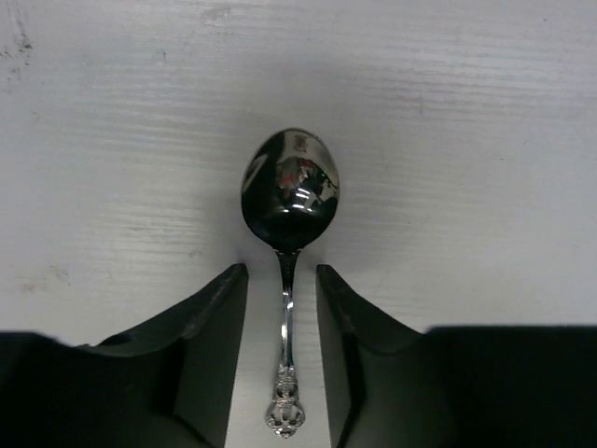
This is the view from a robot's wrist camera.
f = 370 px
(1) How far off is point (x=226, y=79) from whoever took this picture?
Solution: From where the picture was taken, point (x=226, y=79) is about 11.6 cm away.
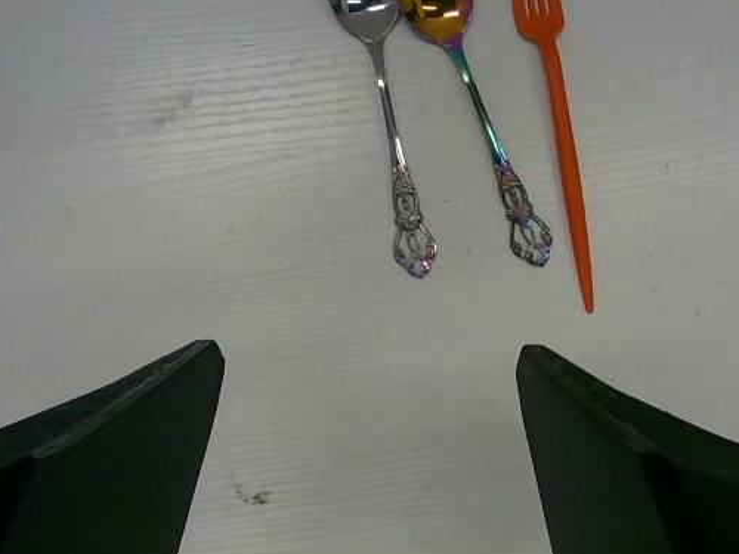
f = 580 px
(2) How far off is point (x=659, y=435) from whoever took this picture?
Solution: From where the picture was taken, point (x=659, y=435) is about 8.3 cm away.
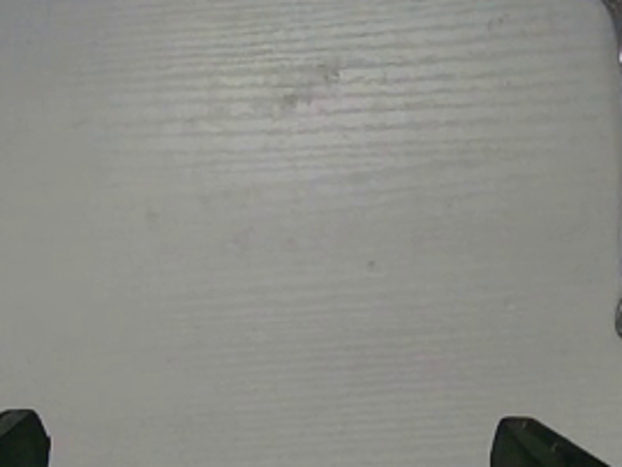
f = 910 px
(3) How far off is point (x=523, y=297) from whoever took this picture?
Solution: From where the picture was taken, point (x=523, y=297) is about 28.1 cm away.
